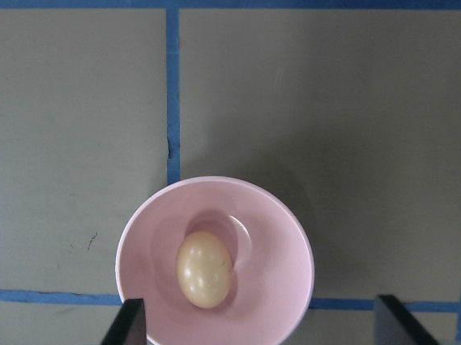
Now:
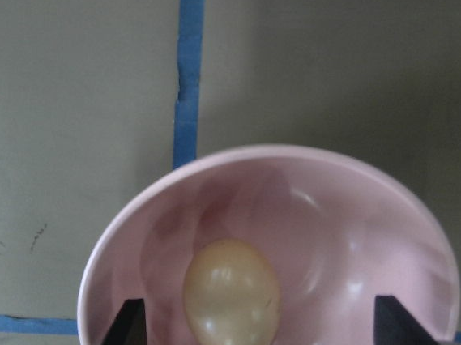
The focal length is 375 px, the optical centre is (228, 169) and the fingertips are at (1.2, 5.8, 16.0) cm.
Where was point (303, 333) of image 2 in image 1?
[245, 289]
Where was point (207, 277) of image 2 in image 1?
[188, 253]
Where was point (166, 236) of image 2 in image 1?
[165, 233]
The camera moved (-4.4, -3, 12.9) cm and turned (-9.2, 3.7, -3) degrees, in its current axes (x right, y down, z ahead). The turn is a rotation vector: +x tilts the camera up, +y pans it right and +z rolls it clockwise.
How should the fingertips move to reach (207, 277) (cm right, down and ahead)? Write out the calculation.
In image 1: (188, 253)
Lens distortion: small
Without the rotation = (188, 253) rotated by (9.2, -3.7, 3) degrees = (162, 189)
Disparity in y = 189 - 277 = -88 px
Pixels from centre = 189 - 169 = 20 px
Depth = (focal length * move down - pixels from centre * move ahead) / disparity = (375 * (-3) - 20 * 12.9) / (-88) = (-1125 - 258) / (-88) = -1383 / (-88) = 15.7 cm
Right of the camera = (x - centre x) * depth / focal length = (207 - 228) * 15.7 / 375 = -0.9 cm
Down from the camera = (y - centre y) * depth / focal length = (277 - 169) * 15.7 / 375 = 4.5 cm
Offset = (right, down, depth) - fingertips = (-0.9, 4.5, 15.7) - (1.2, 5.8, 16.0) = (-2.1, -1.3, -0.3) cm
Between the fingers? maybe
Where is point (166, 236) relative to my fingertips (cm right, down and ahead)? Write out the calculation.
In image 1: (165, 233)
Lens distortion: small
Without the rotation = (165, 233) rotated by (9.2, -3.7, 3) degrees = (139, 169)
Disparity in y = 169 - 236 = -67 px
Pixels from centre = 169 - 169 = 0 px
Depth = (focal length * move down - pixels from centre * move ahead) / disparity = (375 * (-3) - 0 * 12.9) / (-67) = (-1125 - 0) / (-67) = -1125 / (-67) = 16.8 cm
Right of the camera = (x - centre x) * depth / focal length = (166 - 228) * 16.8 / 375 = -2.8 cm
Down from the camera = (y - centre y) * depth / focal length = (236 - 169) * 16.8 / 375 = 3.0 cm
Offset = (right, down, depth) - fingertips = (-2.8, 3.0, 16.8) - (1.2, 5.8, 16.0) = (-4.0, -2.8, 0.8) cm
Between the fingers? no
